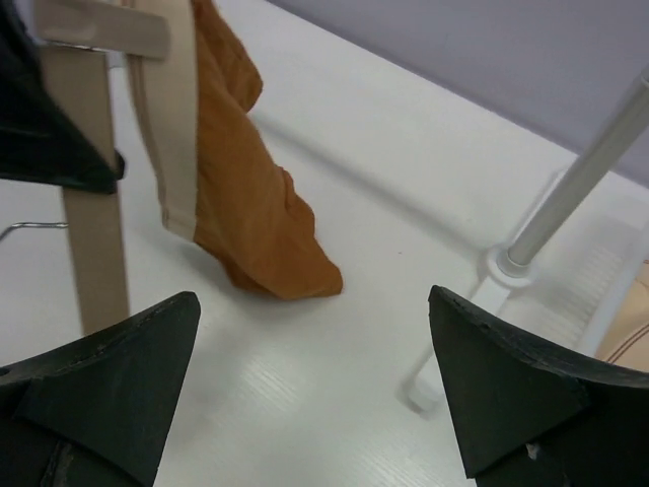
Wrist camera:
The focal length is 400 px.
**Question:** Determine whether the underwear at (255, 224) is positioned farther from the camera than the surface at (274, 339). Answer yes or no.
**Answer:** No

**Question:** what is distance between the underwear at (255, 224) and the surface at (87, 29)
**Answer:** 16.0 centimeters

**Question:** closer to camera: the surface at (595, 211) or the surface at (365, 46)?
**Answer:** The surface at (595, 211), I think.

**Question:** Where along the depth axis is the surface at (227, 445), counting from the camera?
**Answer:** It's about 35.6 centimeters away.

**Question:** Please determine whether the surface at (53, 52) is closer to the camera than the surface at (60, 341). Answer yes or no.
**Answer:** Yes

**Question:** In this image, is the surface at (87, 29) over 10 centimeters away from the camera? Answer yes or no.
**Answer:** Yes

